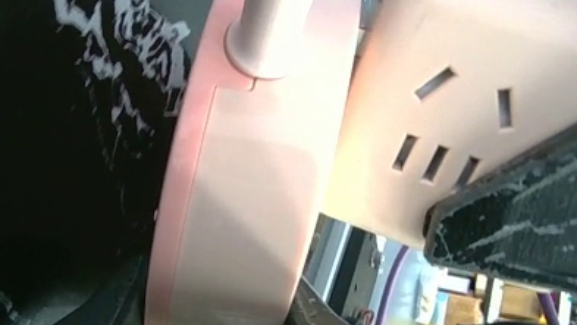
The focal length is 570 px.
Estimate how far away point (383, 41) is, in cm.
10.6
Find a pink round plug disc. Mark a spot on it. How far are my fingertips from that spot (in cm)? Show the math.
Where the fingertips would meet: pixel (215, 275), depth ≈ 14.9 cm
Pink round plug disc: pixel (254, 144), depth ≈ 10.0 cm
Forward = object depth - fingertip depth = 10.0 - 14.9 = -4.9 cm
Right of the fingertips ≈ 0.8 cm
Down from the fingertips ≈ -2.9 cm
Total distance = sqrt(forward^2 + right^2 + down^2) = sqrt((-4.9)^2 + 0.8^2 + (-2.9)^2) = 5.7 cm
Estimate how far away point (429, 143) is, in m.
0.112
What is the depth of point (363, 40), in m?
0.110
